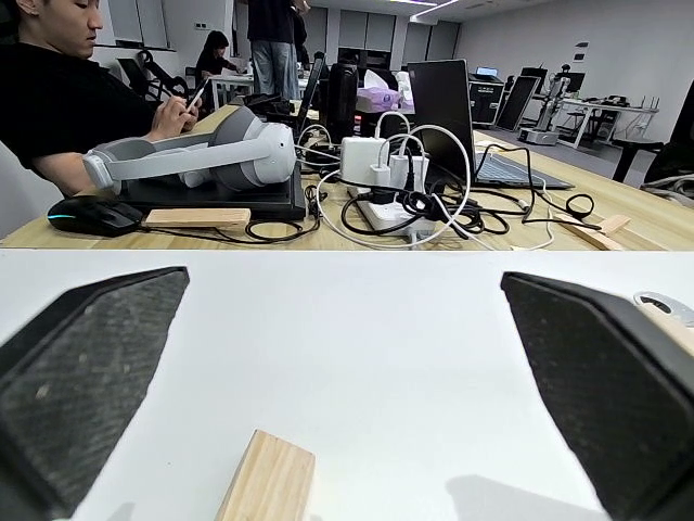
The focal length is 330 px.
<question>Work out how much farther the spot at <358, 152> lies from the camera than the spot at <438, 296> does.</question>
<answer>18 centimeters</answer>
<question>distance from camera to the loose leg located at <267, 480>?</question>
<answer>15 centimeters</answer>
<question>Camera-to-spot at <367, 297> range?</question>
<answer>32 centimeters</answer>
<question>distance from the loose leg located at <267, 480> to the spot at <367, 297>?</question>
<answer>19 centimeters</answer>
